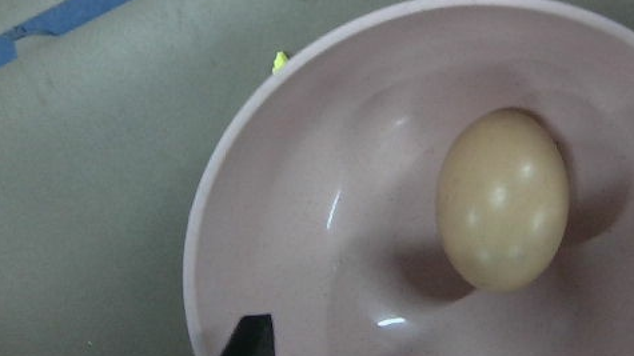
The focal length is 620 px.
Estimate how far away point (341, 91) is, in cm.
18.9
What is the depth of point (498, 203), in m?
0.19
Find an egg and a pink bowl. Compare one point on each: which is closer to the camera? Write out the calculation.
Egg: at (503, 174), depth ≈ 18.8 cm
Pink bowl: at (314, 232), depth ≈ 21.0 cm
Comparison: 18.8 < 21.0
Closer to the camera: egg
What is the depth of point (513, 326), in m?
0.21
